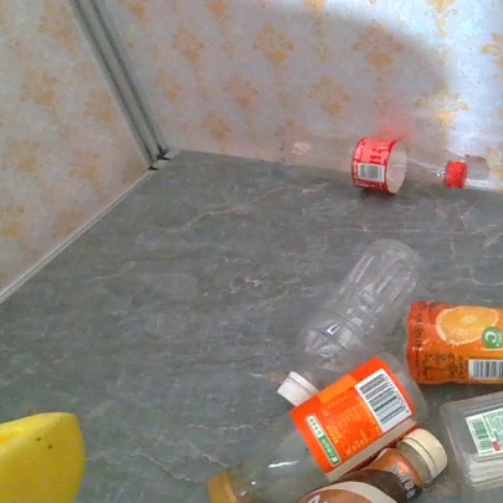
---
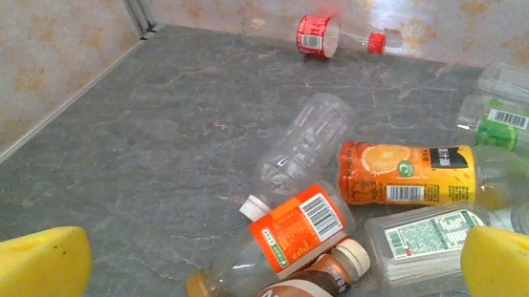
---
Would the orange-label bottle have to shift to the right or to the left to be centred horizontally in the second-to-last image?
left
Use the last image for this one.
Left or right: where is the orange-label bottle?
right
